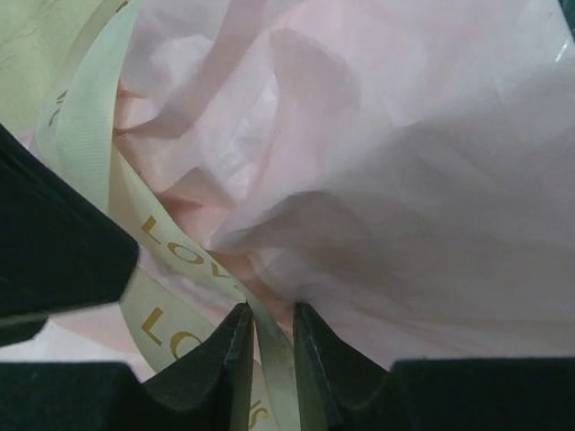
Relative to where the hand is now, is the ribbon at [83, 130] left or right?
Left

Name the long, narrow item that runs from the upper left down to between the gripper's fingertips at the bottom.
A pale cream ribbon

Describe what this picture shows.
A close-up of a black gripper over a pale cream ribbon printed with the word LOVE, lying against thin, crumpled pink material.

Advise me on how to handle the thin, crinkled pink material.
Grip it lightly and move it slowly so that it doesn't tear.

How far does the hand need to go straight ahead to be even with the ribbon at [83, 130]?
1.1 inches

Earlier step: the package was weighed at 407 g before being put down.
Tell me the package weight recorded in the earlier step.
407 g

